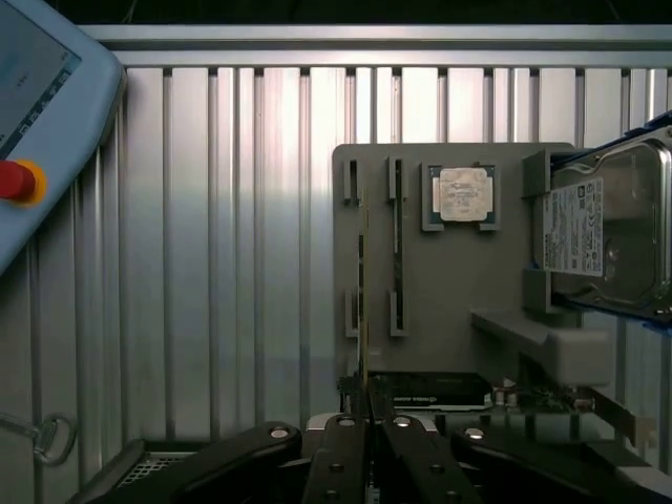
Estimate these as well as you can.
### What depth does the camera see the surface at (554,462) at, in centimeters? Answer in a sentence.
Along the camera's viewing axis, the surface at (554,462) is 8.8 cm out.

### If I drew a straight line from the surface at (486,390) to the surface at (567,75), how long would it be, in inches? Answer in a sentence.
The surface at (567,75) lies at a distance from the surface at (486,390) of about 10.9 in.

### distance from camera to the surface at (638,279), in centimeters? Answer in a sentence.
The surface at (638,279) appears at a camera distance of 22.5 cm.

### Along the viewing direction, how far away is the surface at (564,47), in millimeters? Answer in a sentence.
The surface at (564,47) is at a depth of 358 mm.

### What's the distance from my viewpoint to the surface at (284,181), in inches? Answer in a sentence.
The surface at (284,181) is at a depth of 14.1 in.

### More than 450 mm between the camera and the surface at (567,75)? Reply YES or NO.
NO

